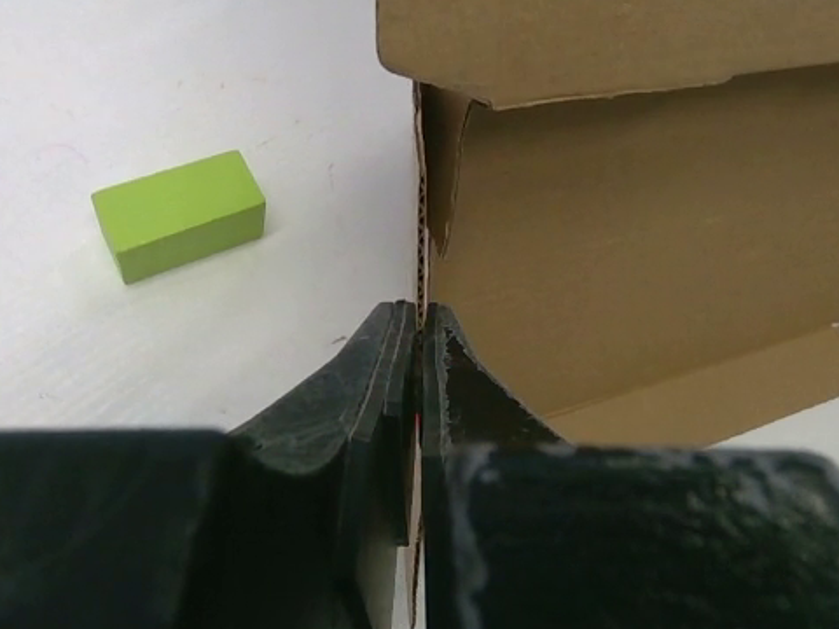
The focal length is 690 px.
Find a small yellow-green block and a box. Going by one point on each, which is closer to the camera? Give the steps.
Small yellow-green block: at (168, 219), depth ≈ 22.2 cm
Box: at (693, 39), depth ≈ 13.4 cm
Depths: 13.4 < 22.2
Closer to the camera: box
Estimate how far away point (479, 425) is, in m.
0.081
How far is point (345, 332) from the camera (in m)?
0.243
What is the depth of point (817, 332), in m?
0.282
